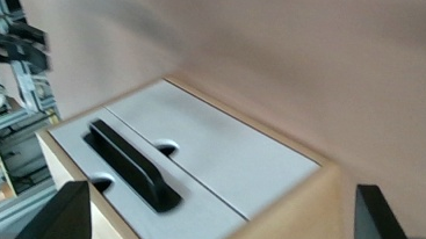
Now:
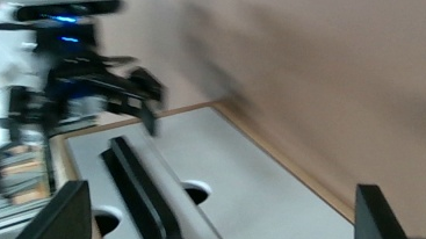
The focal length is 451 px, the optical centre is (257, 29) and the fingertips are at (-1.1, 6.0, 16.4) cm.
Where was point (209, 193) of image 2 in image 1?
[175, 146]
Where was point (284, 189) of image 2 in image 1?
[235, 132]
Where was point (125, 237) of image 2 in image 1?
[121, 191]
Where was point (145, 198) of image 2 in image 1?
[130, 160]
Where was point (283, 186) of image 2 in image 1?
[234, 130]
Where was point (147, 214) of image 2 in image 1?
[134, 171]
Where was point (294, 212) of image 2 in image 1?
[243, 147]
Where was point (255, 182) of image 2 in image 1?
[212, 131]
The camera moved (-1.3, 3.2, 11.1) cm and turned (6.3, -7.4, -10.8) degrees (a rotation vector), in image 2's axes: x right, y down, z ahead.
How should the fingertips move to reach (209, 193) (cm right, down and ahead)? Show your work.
Match in image 1: (175, 146)
Lens distortion: small
Corrected for the turn = (175, 146) rotated by (-6.3, 7.4, 10.8) degrees = (207, 185)
Parallax in y = 185 - 193 = -8 px, too small to triangulate
Depth by eye: about 40.6 cm
Right of the camera = (x - centre x) * depth / focal length = (209 - 257) * 40.6 / 451 = -4.3 cm
Down from the camera = (y - centre y) * depth / focal length = (193 - 29) * 40.6 / 451 = 14.8 cm
From the fingertips = (right, down, depth) - fingertips = (-4.3, 14.8, 40.6) - (-1.1, 6.0, 16.4) = (-3.2, 8.8, 24.2) cm
Between the fingers? no
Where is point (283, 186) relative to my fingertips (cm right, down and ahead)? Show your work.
Match in image 1: (234, 130)
Lens distortion: small, but the point shifts too little to triangulate reliably
Depth by eye: about 41.4 cm
Right of the camera = (x - centre x) * depth / focal length = (283 - 257) * 41.4 / 451 = 2.4 cm
Down from the camera = (y - centre y) * depth / focal length = (186 - 29) * 41.4 / 451 = 14.4 cm
From the fingertips = (right, down, depth) - fingertips = (2.4, 14.4, 41.4) - (-1.1, 6.0, 16.4) = (3.5, 8.4, 25.0) cm
Between the fingers? no
